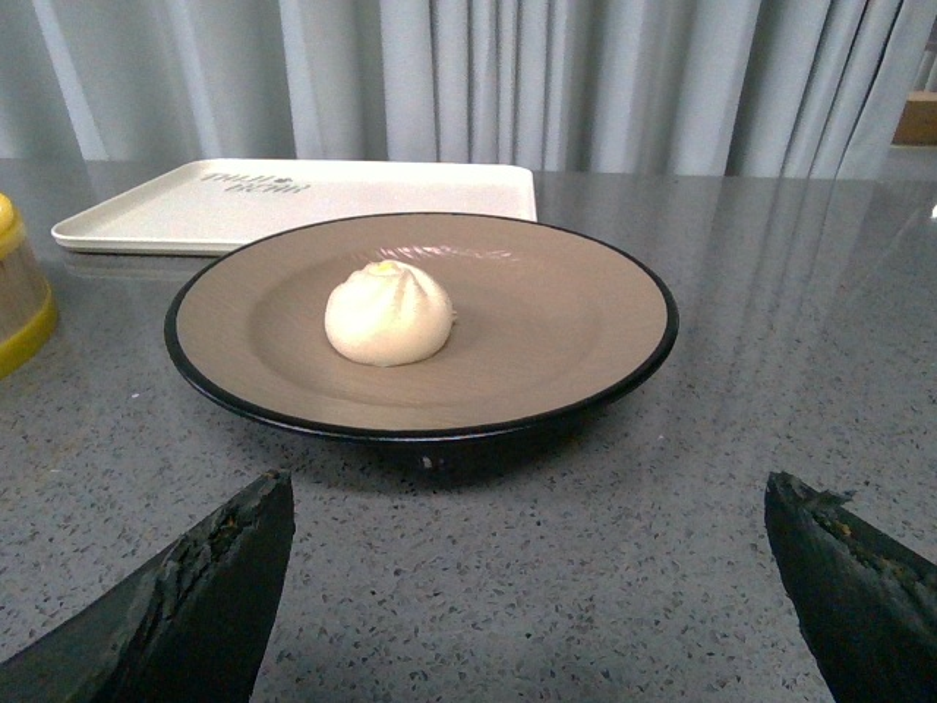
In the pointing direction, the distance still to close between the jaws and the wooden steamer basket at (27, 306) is 8.1 inches.
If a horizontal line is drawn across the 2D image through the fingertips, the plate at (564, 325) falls above it.
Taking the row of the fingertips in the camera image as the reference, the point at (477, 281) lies above it.
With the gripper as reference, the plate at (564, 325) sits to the right.
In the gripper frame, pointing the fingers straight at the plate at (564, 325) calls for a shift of 1.5 inches right and 2.4 inches down.
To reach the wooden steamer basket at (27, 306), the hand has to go left.
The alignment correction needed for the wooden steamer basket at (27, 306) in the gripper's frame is 9.7 inches left and 2.4 inches down.
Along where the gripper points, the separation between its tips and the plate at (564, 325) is 7.3 inches.
